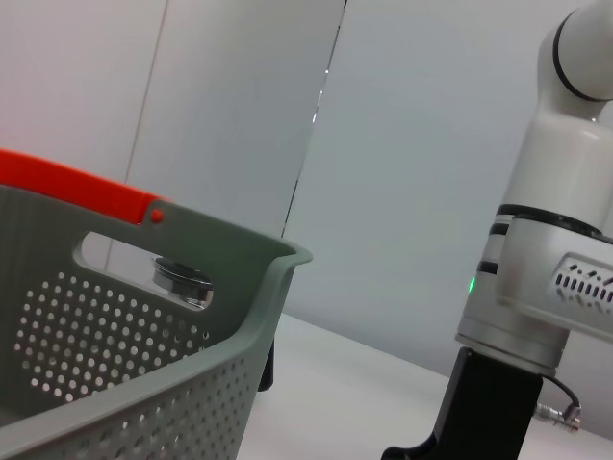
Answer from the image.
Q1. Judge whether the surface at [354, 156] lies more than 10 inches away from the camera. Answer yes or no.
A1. yes

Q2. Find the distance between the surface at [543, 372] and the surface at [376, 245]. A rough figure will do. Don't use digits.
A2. twenty-one inches

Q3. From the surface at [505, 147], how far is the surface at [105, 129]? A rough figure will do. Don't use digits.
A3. twenty-two inches

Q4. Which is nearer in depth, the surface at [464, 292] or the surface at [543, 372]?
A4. the surface at [543, 372]

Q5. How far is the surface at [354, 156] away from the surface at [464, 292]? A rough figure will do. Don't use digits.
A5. ten inches

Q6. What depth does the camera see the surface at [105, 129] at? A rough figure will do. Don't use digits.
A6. twenty-one inches

